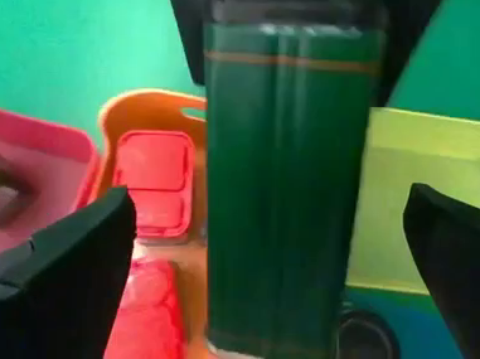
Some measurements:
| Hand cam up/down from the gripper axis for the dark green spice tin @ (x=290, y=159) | up |
